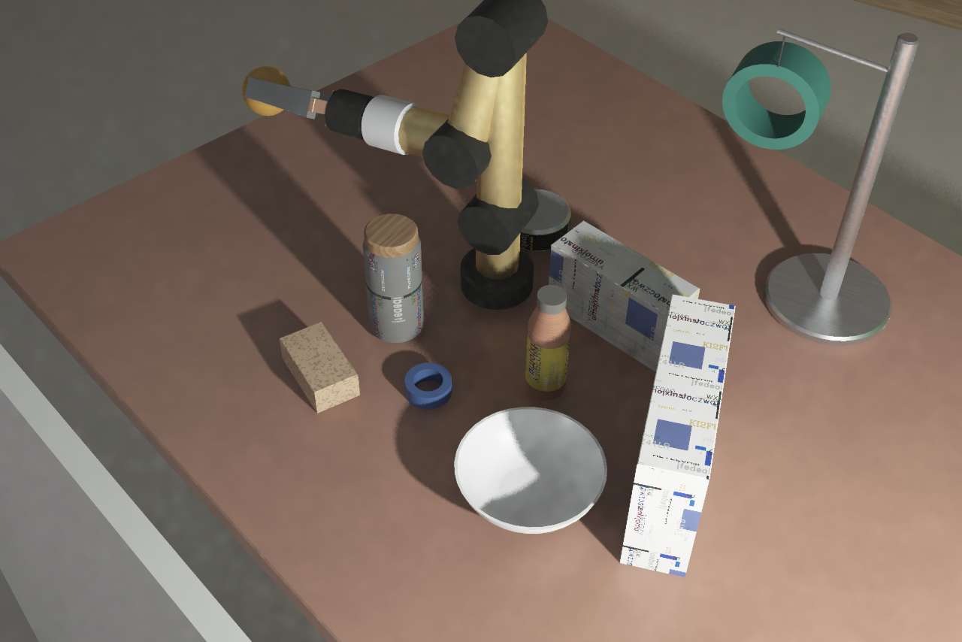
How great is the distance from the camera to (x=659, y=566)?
3.629 ft

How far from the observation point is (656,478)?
101.4 cm

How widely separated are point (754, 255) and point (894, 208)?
144.3 centimetres

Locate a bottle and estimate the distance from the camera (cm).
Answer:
(548,345), 119.8 cm

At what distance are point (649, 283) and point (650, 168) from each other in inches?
13.03

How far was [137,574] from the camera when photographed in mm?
776

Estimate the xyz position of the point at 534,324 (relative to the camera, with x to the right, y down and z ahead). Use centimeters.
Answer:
(5.5, 0.3, 119.3)

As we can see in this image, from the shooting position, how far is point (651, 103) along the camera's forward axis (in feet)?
5.391

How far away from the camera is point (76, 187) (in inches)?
107.74

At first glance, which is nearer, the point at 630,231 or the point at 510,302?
the point at 510,302

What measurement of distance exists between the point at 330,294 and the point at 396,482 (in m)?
0.286

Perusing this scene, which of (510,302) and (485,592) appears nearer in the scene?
(485,592)

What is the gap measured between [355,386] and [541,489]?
232 mm

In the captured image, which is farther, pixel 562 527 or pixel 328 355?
pixel 328 355

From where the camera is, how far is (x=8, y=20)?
10.617 ft

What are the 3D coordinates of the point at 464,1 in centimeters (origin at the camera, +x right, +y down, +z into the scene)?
(-4.6, -91.3, 333.1)

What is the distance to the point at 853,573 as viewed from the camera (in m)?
1.113

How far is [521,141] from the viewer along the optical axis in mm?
1219
